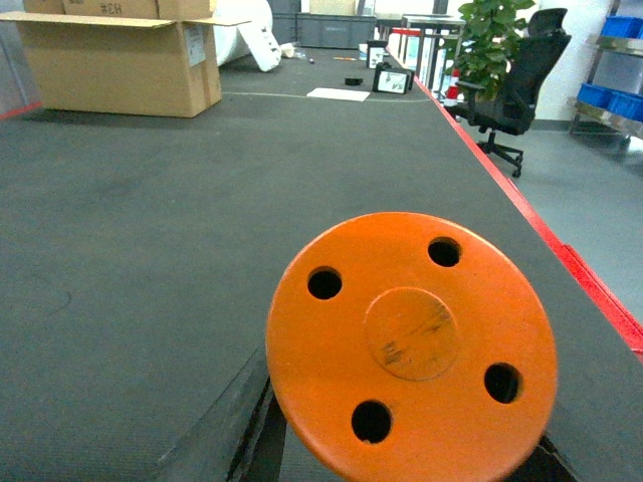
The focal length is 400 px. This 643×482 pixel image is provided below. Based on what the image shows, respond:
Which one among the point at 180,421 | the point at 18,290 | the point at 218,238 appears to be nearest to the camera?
the point at 180,421

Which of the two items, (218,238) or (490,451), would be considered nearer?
(490,451)

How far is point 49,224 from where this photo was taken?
63.0cm

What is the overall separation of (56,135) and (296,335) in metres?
1.189

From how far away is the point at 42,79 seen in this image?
114.1 centimetres

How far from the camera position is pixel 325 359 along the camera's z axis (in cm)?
6.6

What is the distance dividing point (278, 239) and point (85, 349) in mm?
292

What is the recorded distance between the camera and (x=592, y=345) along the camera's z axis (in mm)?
448

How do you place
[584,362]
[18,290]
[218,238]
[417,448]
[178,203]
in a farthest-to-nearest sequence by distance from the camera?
[178,203] → [218,238] → [18,290] → [584,362] → [417,448]

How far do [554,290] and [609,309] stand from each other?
65 millimetres

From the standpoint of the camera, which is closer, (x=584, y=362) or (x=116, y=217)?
(x=584, y=362)

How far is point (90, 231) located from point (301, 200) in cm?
34.4

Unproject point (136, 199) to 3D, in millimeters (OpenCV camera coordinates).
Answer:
(-342, -92, 716)

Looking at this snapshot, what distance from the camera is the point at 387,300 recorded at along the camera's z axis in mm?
66

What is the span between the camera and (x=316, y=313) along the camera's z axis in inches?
2.64

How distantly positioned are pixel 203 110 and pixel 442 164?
0.752 m

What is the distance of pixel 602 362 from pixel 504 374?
18.02 inches

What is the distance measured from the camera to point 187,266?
21.41 inches

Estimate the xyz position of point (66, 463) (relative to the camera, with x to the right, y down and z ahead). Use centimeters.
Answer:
(-20.9, 17.0, 32.3)

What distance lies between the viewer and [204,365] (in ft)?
1.321

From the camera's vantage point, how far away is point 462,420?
0.208ft

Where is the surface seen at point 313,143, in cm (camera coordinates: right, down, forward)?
(-3.6, -27.3, 102.0)

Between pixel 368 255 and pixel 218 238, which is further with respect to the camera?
pixel 218 238
